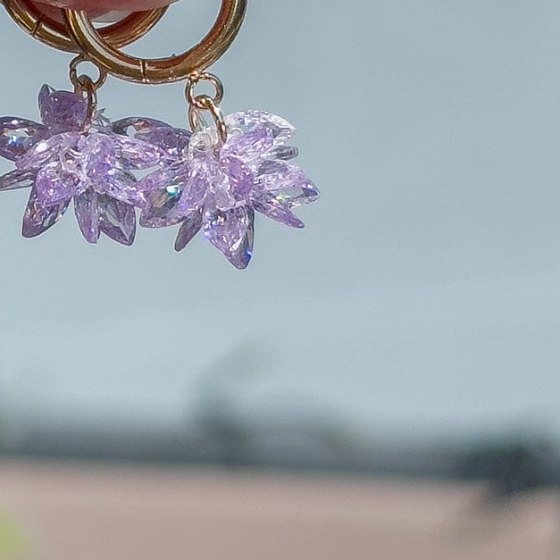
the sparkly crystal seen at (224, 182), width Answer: About 0.4 in.
